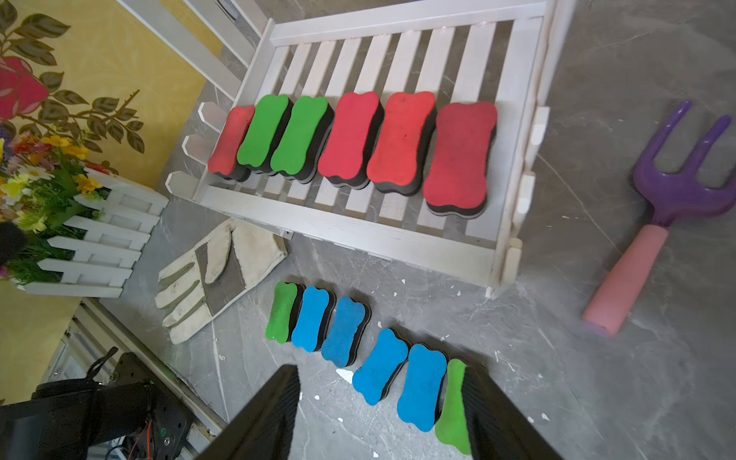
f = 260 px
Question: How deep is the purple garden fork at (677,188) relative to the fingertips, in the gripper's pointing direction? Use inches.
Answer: 6.7 in

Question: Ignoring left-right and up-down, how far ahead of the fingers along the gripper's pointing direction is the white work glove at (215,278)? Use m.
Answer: 0.272 m

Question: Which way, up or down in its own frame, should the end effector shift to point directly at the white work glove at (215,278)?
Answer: down

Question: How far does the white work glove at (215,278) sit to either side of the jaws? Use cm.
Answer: left: 25.7 cm

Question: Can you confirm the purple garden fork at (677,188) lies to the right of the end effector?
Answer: yes

